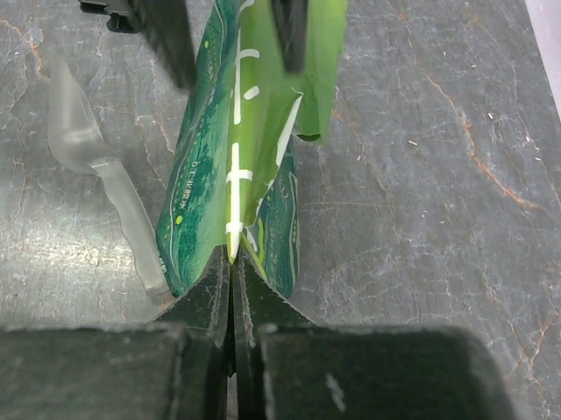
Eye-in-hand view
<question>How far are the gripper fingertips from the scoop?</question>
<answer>19.4 centimetres.</answer>
